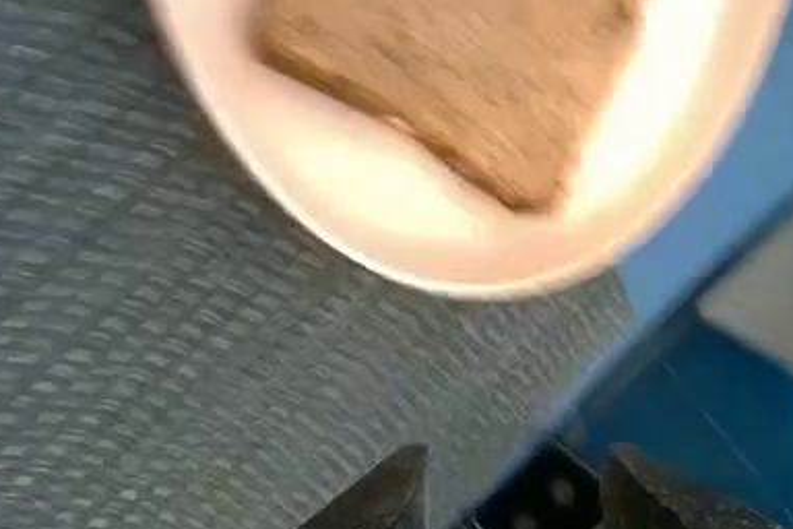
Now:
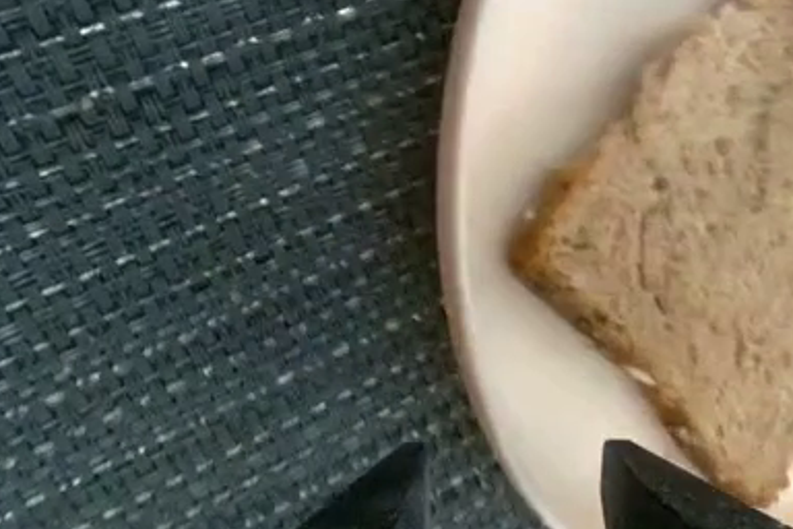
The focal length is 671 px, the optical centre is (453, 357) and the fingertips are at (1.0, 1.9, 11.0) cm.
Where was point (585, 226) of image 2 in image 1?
[303, 7]
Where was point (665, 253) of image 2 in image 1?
[387, 16]
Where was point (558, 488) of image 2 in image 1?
[375, 238]
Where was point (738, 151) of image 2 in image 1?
out of view
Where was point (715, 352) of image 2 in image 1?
[463, 90]
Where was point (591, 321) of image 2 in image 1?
[337, 86]
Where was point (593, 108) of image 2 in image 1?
out of view
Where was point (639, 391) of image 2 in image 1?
[405, 136]
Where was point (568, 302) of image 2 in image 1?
[312, 75]
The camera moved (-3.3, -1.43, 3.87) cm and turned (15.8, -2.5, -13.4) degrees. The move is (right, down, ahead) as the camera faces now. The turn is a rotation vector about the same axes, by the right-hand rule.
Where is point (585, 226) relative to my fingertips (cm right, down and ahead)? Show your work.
Same point in image 1: (303, 7)
Lens distortion: small
With the camera's turn undone = (303, 7) rotated by (-15.8, 2.5, 13.4) degrees = (402, 199)
Shift in x = 402 - 585 = -183 px
Pixels from centre = 402 - 453 = -51 px
Depth = (focal length * move right - pixels from centre * move ahead) / shift = (671 * (-3.3) - (-51) * 3.87) / (-183) = (-2214.3 - (-197.37)) / (-183) = -2016.93 / (-183) = 11.0 cm
Right of the camera = (x - centre x) * depth / focal length = (585 - 453) * 11.0 / 671 = 2.2 cm
Down from the camera = (y - centre y) * depth / focal length = (226 - 357) * 11.0 / 671 = -2.1 cm
Offset = (right, down, depth) - fingertips = (2.2, -2.1, 11.0) - (1.0, 1.9, 11.0) = (1.2, -4.0, 0.0) cm
Would closing now pinch that exact spot? no
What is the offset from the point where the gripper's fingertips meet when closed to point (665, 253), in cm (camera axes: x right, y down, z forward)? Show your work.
Same point in image 1: (387, 16)
Lens distortion: small
With the camera's turn undone = (387, 16) rotated by (-15.8, 2.5, 13.4) degrees = (474, 222)
Shift in x = 474 - 665 = -191 px
Pixels from centre = 474 - 453 = 21 px
Depth = (focal length * move right - pixels from centre * move ahead) / shift = (671 * (-3.3) - 21 * 3.87) / (-191) = (-2214.3 - 81.27) / (-191) = -2295.57 / (-191) = 12.0 cm
Right of the camera = (x - centre x) * depth / focal length = (665 - 453) * 12.0 / 671 = 3.8 cm
Down from the camera = (y - centre y) * depth / focal length = (253 - 357) * 12.0 / 671 = -1.9 cm
Offset = (right, down, depth) - fingertips = (3.8, -1.9, 12.0) - (1.0, 1.9, 11.0) = (2.8, -3.8, 1.0) cm
Would closing now pinch that exact spot? no
